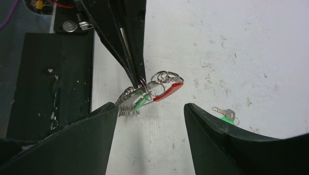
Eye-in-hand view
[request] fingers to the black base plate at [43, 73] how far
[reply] I estimate 27.1 centimetres.
